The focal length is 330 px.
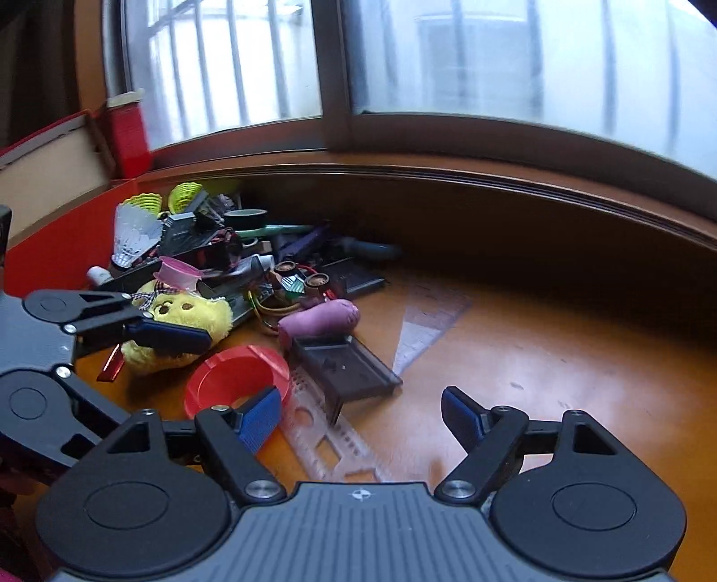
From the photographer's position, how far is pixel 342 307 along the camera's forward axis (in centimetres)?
23.8

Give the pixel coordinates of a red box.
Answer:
(58, 241)

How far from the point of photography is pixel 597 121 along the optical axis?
337 millimetres

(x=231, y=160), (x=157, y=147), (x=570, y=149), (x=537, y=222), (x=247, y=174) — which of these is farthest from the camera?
(x=157, y=147)

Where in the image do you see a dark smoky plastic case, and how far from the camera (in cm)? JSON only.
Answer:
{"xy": [347, 367], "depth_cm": 20.5}

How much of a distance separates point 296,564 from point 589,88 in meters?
0.567

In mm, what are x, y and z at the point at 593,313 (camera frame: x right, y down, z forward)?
(205, 1, 243)

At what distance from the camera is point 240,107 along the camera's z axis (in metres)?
0.600

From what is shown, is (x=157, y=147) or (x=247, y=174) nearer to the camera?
(x=247, y=174)

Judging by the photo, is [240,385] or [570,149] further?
[570,149]

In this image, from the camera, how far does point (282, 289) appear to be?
0.854 ft

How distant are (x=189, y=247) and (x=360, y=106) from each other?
0.279 metres

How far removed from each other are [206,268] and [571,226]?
33.0 centimetres

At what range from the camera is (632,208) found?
0.686 feet

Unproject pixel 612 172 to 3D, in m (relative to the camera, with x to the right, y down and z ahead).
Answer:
(0.274, -0.154, 0.264)

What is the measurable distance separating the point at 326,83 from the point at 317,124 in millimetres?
81

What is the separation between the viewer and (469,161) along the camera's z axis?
0.314 meters

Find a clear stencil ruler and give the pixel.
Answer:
(326, 443)

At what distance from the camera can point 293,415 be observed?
197mm

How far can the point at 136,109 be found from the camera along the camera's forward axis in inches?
21.62
